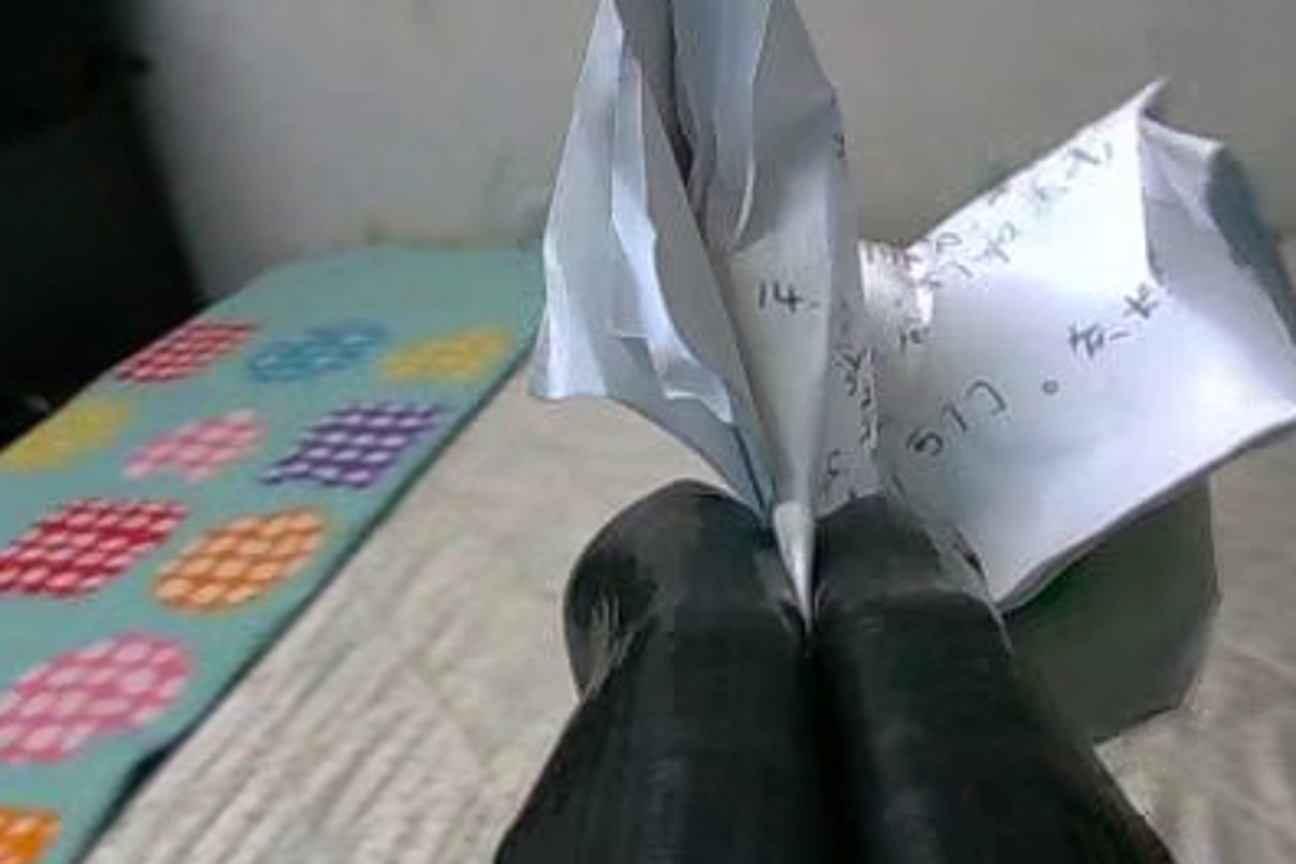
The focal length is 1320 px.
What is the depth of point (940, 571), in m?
0.09
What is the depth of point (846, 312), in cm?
11.5
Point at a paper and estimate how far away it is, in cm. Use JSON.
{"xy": [1035, 368], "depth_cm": 12.7}
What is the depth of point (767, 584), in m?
0.08
